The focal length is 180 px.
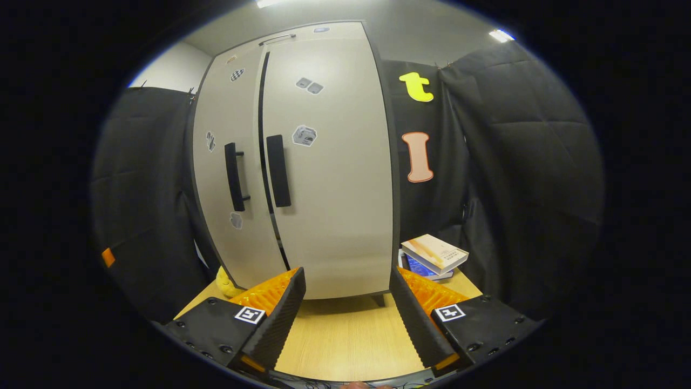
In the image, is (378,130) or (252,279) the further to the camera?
(252,279)

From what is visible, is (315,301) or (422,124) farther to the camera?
(422,124)

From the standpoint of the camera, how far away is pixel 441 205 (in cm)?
88.2

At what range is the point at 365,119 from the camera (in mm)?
295

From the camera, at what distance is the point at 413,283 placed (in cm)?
10.5

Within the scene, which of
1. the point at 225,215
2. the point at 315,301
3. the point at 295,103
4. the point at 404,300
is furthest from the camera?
the point at 315,301

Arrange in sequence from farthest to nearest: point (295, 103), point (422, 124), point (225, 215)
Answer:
point (422, 124)
point (225, 215)
point (295, 103)

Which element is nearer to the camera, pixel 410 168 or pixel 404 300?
pixel 404 300

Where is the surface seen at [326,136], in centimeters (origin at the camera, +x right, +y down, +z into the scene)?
(-3.6, -12.7, 29.3)

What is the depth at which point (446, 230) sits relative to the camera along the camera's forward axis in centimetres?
89.4

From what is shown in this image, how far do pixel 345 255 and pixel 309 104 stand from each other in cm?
35.6

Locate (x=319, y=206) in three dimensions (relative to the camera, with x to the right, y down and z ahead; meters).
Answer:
(-0.051, 0.017, 0.322)

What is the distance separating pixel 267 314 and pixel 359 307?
524 mm

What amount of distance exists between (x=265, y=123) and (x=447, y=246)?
79.3 cm

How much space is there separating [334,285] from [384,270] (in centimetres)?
12.9

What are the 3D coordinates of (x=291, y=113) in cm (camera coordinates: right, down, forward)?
(-10.2, -17.9, 27.3)

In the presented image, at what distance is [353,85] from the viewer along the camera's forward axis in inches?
10.82

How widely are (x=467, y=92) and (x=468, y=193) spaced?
0.675 meters

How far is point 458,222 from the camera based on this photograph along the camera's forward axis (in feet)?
2.883

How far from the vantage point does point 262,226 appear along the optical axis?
330 millimetres

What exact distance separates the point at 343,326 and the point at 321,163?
0.514 meters

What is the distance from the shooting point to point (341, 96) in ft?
0.909

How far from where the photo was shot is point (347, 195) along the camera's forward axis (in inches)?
12.74
